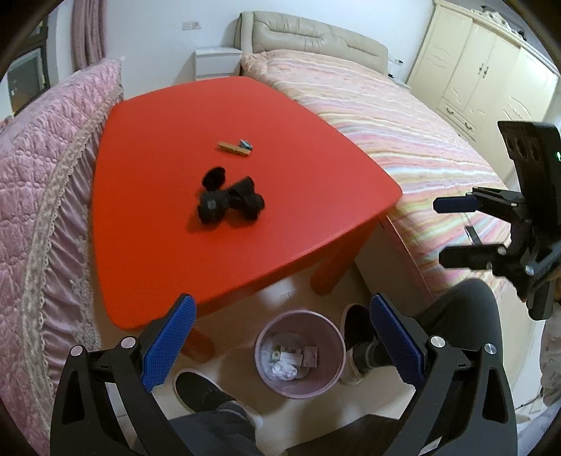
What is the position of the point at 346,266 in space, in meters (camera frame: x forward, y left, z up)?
(0.596, -0.182, -0.083)

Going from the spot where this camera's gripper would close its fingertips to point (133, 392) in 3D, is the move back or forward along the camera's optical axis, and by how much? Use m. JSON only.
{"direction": "back", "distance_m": 0.089}

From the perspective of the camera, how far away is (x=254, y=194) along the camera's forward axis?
258 mm

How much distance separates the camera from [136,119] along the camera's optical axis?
1.283 ft

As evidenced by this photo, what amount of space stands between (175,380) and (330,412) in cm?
48.5

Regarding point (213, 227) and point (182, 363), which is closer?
point (213, 227)

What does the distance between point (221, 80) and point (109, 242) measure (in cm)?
68.4

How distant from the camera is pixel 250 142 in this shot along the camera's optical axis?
37.3 centimetres

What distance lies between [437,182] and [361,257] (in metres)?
0.377

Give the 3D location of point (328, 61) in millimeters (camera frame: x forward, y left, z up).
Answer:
(1267, -361, 1404)

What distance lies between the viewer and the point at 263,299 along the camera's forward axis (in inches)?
27.07

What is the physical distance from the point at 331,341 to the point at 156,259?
0.446 metres

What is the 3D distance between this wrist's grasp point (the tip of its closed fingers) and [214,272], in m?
0.120

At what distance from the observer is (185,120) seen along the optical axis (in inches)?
15.65

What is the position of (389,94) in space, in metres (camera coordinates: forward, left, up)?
(1.241, -0.822, 1.107)

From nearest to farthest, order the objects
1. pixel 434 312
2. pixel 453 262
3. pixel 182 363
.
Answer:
pixel 453 262 < pixel 434 312 < pixel 182 363

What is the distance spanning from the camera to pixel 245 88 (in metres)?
0.562

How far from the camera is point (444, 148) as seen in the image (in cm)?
84.0

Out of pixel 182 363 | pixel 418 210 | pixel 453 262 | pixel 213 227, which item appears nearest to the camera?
pixel 453 262

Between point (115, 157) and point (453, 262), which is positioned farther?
point (115, 157)

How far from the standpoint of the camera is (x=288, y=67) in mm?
1045

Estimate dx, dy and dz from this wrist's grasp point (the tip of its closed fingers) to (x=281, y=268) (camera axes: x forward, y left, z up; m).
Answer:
(0.114, 0.002, 0.000)

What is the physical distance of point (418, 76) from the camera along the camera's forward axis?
187.6 centimetres

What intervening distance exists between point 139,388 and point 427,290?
1.761ft

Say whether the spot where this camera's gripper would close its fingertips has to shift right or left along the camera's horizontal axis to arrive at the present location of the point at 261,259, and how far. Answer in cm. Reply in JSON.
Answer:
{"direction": "left", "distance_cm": 2.5}

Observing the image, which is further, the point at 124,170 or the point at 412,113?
the point at 412,113

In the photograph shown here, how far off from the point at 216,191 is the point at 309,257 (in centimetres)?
14.2
